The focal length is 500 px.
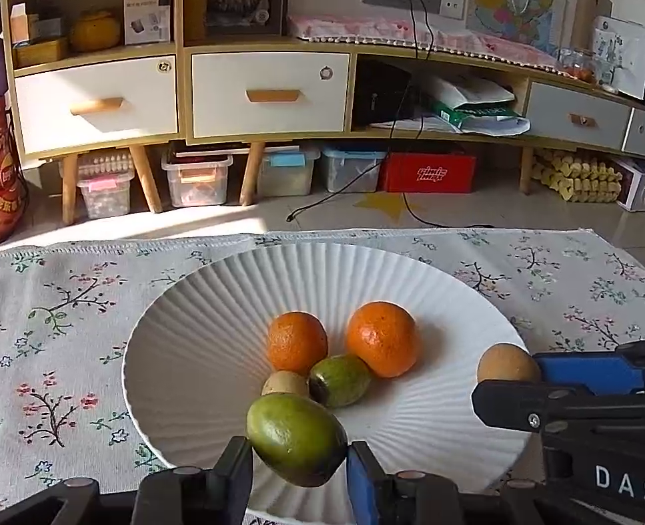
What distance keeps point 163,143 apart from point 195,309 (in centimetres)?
98.5

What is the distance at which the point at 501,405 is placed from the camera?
0.542 ft

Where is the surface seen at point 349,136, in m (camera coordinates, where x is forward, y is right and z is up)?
(1.220, 0.069, 0.316)

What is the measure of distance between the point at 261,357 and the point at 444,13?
145.0 centimetres

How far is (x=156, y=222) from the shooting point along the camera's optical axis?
116.4 cm

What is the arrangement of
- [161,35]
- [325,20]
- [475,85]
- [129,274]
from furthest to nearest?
[475,85] > [325,20] > [161,35] > [129,274]

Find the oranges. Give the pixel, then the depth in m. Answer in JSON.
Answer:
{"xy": [382, 338], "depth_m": 0.258}

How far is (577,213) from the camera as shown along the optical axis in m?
1.493

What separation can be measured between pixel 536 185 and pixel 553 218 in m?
0.232

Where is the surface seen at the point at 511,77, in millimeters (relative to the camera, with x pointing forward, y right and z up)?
(1331, 555, 562)

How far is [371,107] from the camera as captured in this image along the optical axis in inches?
48.43

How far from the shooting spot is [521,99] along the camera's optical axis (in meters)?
1.316

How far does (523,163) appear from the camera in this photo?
4.824 ft

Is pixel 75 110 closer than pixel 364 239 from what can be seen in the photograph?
No

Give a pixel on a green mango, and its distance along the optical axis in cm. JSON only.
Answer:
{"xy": [295, 438], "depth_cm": 14.0}

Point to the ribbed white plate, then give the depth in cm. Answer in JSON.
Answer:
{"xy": [194, 348], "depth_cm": 26.3}

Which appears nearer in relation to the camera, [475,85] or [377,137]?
[377,137]

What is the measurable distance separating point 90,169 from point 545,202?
1341 millimetres

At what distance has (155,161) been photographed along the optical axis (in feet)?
3.839

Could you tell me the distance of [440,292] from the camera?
0.311 metres
